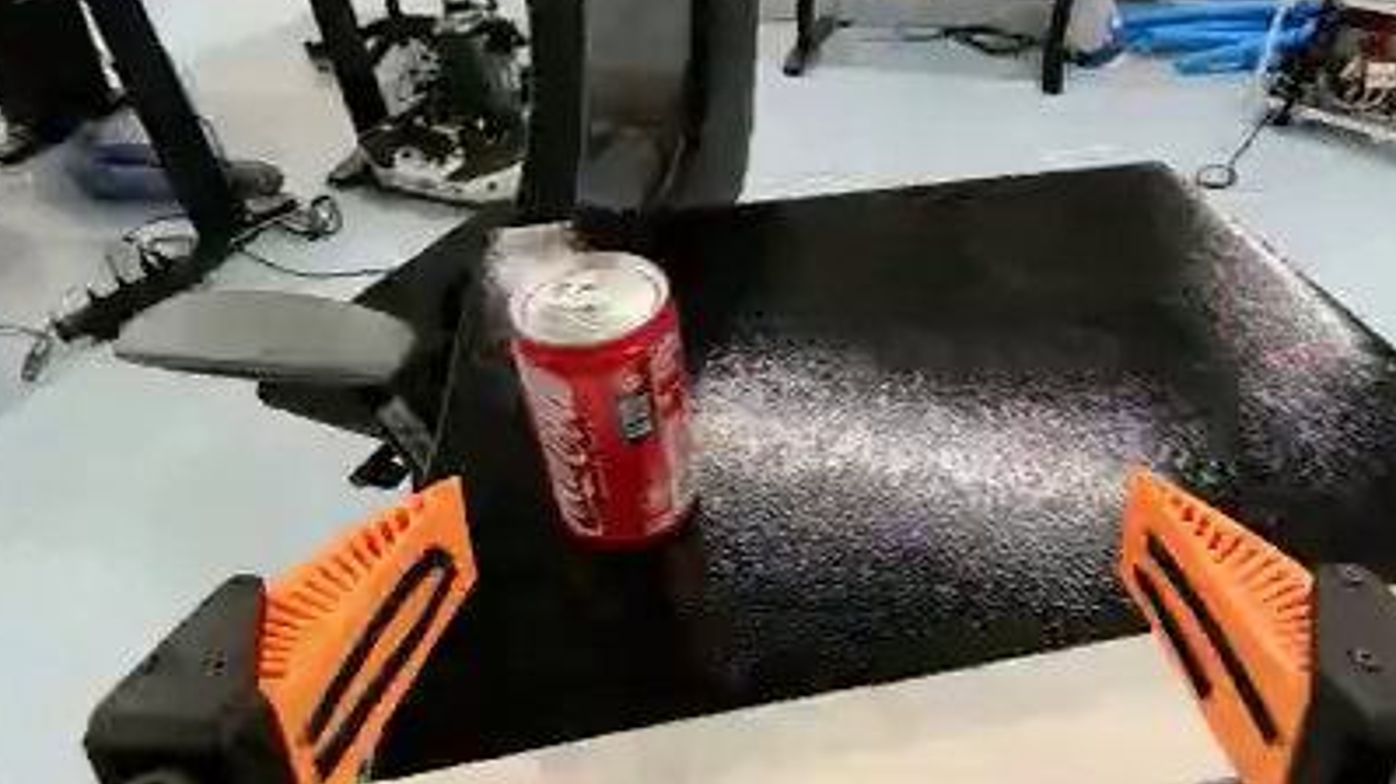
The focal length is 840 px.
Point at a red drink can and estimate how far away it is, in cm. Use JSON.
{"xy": [600, 393], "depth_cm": 28.3}
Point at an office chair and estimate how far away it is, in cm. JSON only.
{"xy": [638, 8], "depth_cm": 65.7}
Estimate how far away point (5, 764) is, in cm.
106.9
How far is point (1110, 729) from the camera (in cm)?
26.8
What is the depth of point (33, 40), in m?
2.662
